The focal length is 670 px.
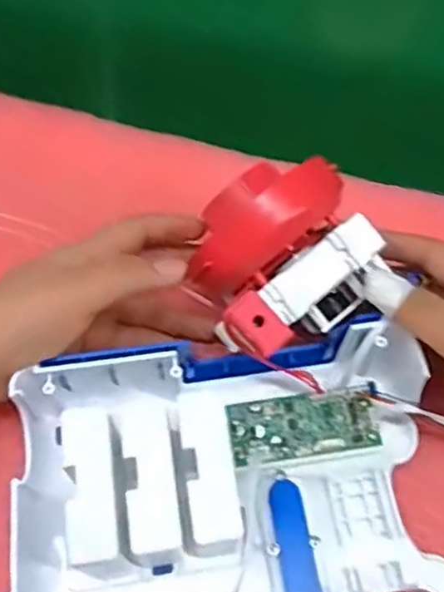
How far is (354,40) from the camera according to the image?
3.170ft

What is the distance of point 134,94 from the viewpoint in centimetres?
91.7

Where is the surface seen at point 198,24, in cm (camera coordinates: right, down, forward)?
(-3.3, -38.2, 91.0)

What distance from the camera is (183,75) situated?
940 millimetres

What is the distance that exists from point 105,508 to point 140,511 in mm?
14

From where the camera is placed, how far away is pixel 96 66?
0.864m

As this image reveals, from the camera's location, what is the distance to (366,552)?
0.300 metres

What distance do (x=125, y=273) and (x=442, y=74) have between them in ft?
2.723

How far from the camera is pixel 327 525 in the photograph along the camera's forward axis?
30.3cm

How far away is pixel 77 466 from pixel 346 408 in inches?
5.41

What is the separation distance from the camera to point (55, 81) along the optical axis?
2.752 feet

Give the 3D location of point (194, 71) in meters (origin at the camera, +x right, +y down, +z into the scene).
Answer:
(-0.041, -0.326, 0.945)

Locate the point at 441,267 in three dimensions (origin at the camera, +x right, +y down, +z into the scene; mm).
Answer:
(105, -14, 323)

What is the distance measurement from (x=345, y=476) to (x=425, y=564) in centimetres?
4.8

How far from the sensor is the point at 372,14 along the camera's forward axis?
94.9 cm

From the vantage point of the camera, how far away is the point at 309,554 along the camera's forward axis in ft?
0.977
